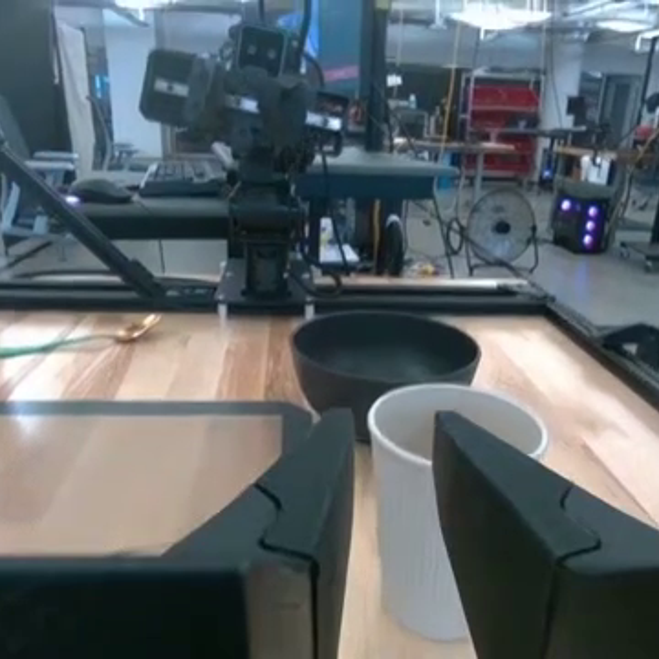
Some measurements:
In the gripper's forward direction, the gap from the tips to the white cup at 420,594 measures 0.127 m.
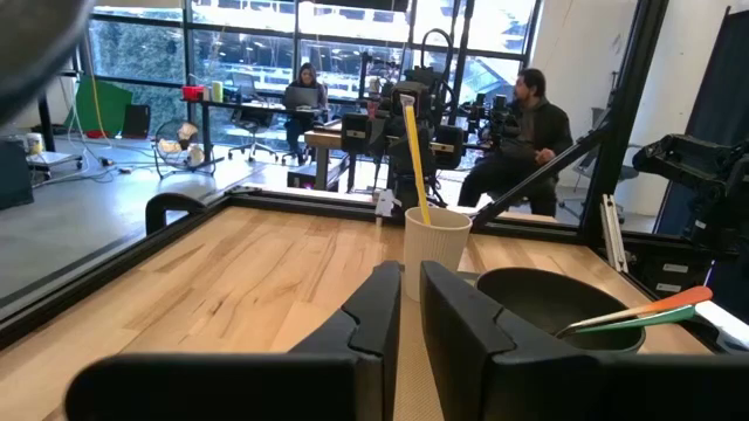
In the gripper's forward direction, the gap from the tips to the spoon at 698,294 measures 0.193 m.
